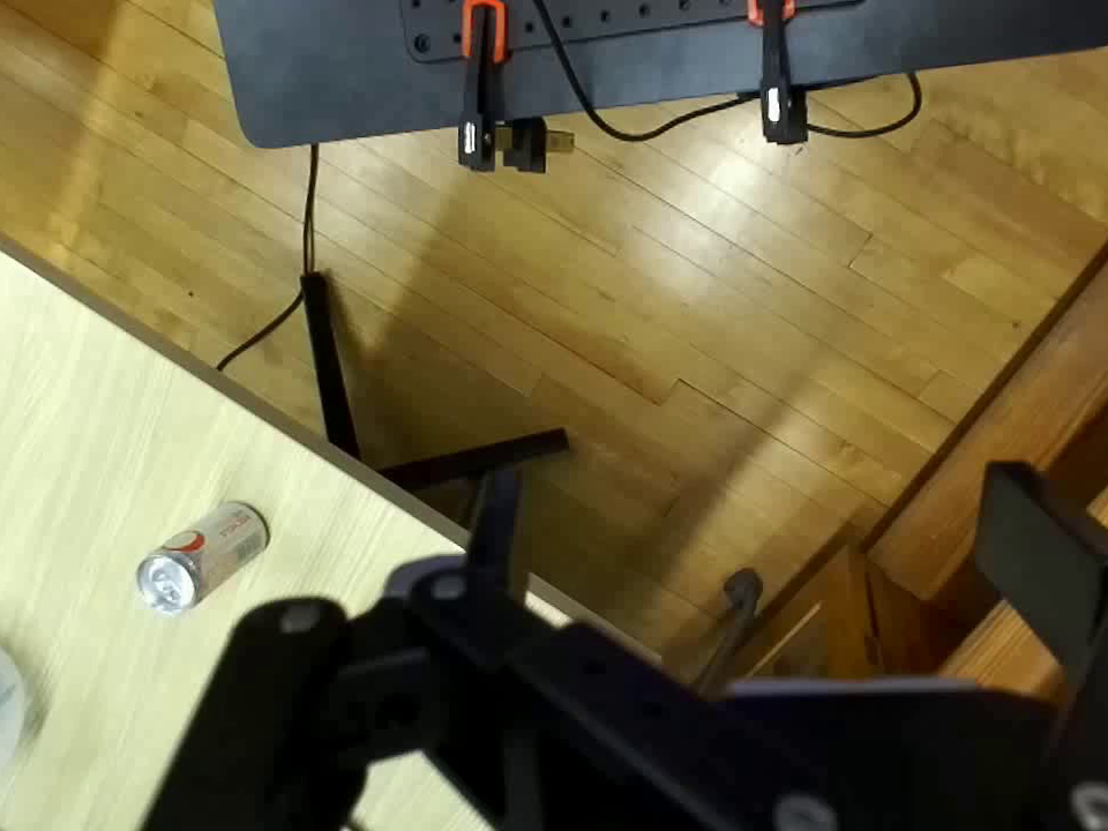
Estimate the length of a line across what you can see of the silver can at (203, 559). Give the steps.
Physical size ≈ 5.1 cm
Edges: (182, 532), (221, 582)
Size in the image = sqrt((221 - 182)^2 + (582 - 532)^2) = 63 px
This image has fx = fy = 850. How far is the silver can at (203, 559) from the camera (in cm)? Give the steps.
Distance = focal length * physical size / size in the image = 850 * 5.1 / 63 = 68.8 cm
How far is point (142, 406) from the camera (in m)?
0.737
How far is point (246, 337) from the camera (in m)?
1.388
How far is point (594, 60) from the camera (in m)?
0.622
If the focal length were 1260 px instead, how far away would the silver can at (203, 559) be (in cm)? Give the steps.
Distance = focal length * physical size / size in the image = 1260 * 5.1 / 63 = 102.0 cm
